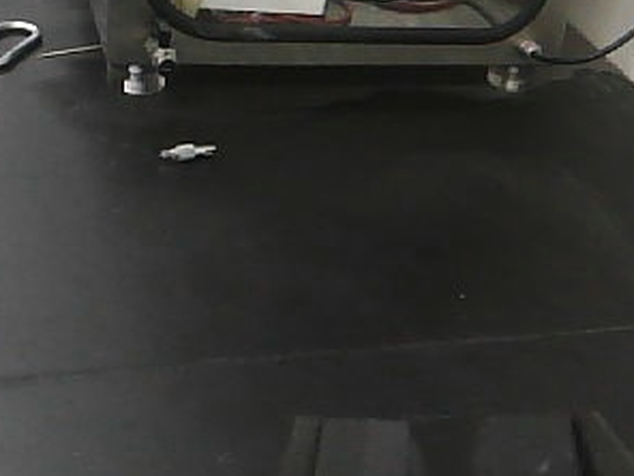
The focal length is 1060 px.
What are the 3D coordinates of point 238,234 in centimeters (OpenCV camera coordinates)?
(-5.8, -0.3, 81.3)

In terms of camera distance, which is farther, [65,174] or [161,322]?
[65,174]

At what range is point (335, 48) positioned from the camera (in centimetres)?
101.2

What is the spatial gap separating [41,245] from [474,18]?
544mm

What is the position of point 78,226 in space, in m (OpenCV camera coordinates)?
(-0.171, -0.009, 0.799)

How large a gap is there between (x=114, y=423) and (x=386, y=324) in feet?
0.653

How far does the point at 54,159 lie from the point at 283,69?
0.919ft

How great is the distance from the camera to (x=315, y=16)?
3.532 ft

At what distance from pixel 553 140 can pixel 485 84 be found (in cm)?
12.8

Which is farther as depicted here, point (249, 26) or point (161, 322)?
point (249, 26)

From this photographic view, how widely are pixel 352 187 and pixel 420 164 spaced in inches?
3.25

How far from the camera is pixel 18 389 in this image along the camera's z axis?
0.647m

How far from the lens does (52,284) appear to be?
2.415 ft

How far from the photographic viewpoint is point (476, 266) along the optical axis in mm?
812

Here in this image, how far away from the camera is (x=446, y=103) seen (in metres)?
1.059

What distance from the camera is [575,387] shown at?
0.698 metres

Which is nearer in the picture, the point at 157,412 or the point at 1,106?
the point at 157,412

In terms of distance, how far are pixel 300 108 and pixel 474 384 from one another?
15.89 inches

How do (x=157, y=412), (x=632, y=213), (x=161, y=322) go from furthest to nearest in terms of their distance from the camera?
1. (x=632, y=213)
2. (x=161, y=322)
3. (x=157, y=412)

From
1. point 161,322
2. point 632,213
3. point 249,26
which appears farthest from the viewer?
point 249,26

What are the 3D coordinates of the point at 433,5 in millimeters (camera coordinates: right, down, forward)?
(126, -253, 1139)

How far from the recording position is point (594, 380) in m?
0.707

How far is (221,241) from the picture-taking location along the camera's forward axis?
0.804m
